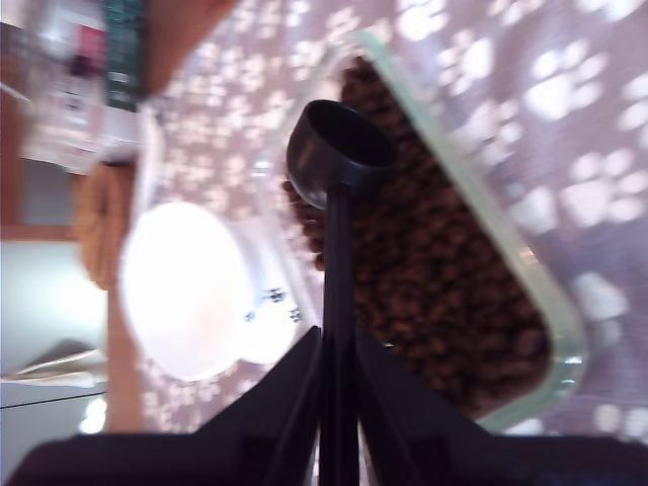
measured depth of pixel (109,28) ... 61.2 cm
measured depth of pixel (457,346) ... 19.4 cm
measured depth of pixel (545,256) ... 20.5 cm
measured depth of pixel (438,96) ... 25.4 cm
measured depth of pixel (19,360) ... 165.1 cm
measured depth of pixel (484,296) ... 17.9 cm
